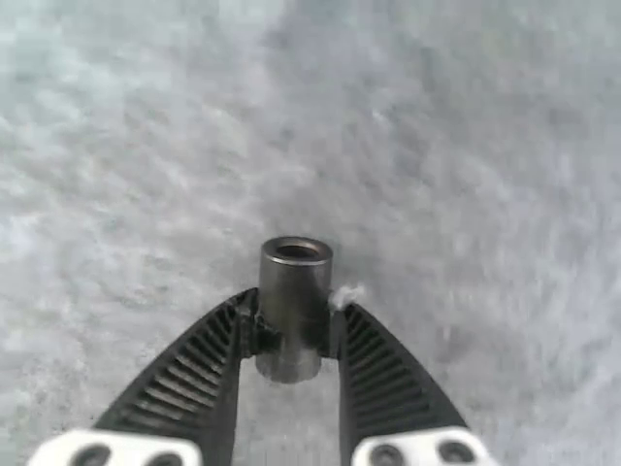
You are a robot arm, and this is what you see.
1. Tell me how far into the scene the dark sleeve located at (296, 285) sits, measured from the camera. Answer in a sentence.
From the viewpoint of this photo, the dark sleeve located at (296, 285) is 4.1 inches away.
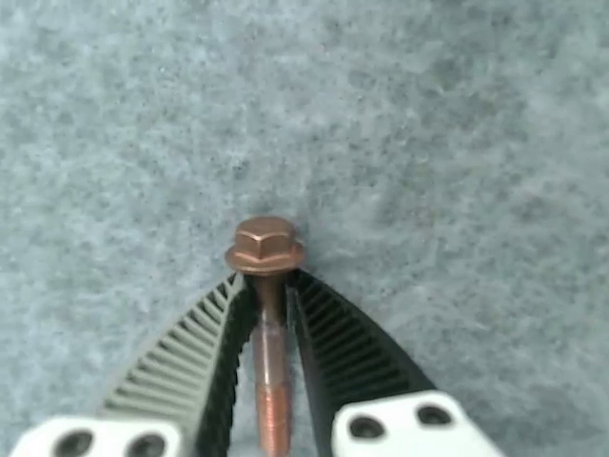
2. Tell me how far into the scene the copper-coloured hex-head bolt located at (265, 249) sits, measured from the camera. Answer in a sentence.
From the viewpoint of this photo, the copper-coloured hex-head bolt located at (265, 249) is 4.2 inches away.
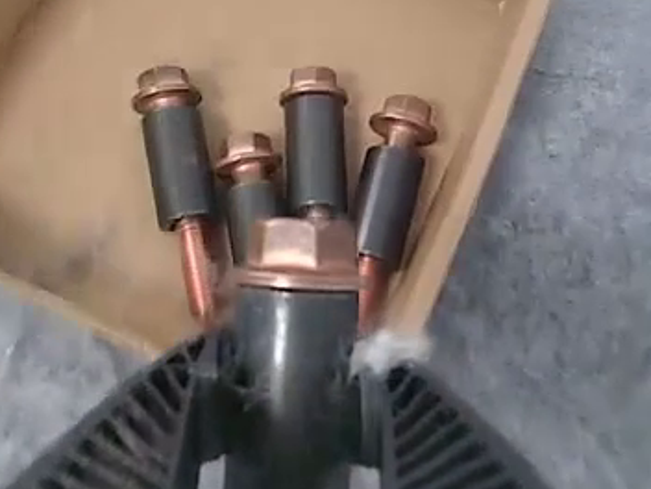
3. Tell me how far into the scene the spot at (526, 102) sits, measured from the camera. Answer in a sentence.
From the viewpoint of this photo, the spot at (526, 102) is 10.6 inches away.
